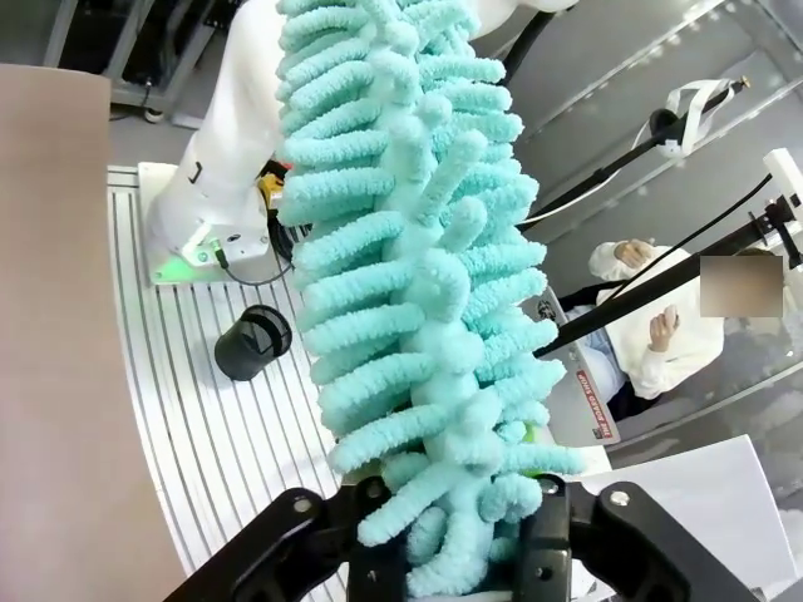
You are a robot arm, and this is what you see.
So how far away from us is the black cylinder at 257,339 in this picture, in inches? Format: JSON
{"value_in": 19.4}
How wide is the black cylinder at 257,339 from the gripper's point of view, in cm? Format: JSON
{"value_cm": 6.0}
